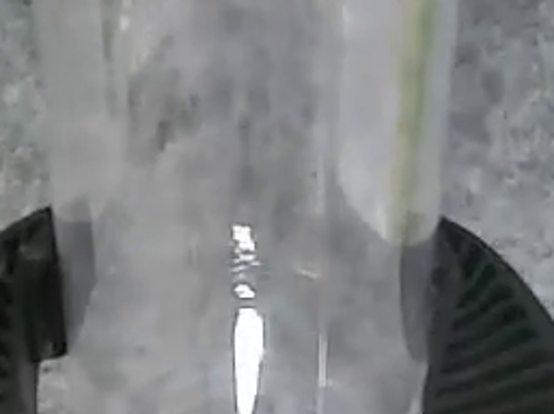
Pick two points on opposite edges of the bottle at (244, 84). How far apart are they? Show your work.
Actual size ≈ 5.6 cm
Edge pixels: (44, 84), (447, 84)
Apparent size = 447 − 44 = 403 px
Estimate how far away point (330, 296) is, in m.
0.132
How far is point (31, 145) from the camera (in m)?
0.135
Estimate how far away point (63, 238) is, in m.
0.129
